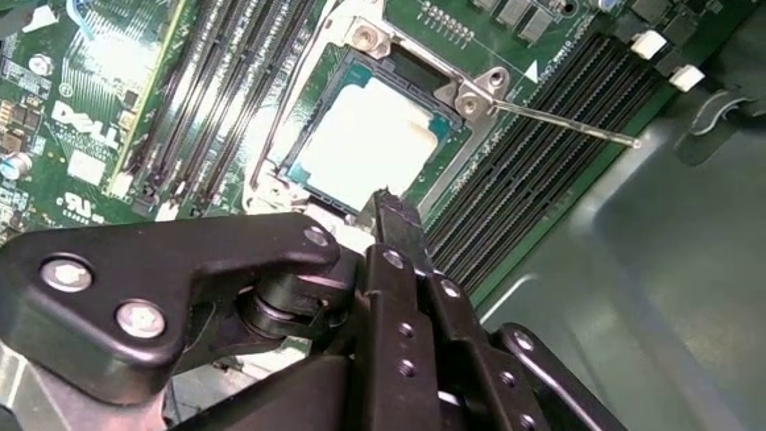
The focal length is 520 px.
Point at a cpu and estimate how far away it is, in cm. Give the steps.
Position in the image: (364, 139)
Edge pixels: (336, 197), (403, 97)
Apparent span = √((403 - 336)² + (197 - 97)²) = 120 px
True span ≈ 4.7 cm
Depth = focal length × true span / apparent span = 520 × 4.7 / 120 = 20.4 cm
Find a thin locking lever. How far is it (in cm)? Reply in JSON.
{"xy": [567, 121], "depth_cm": 19.9}
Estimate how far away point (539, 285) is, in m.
0.225
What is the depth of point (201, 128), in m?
0.201
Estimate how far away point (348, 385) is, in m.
0.084
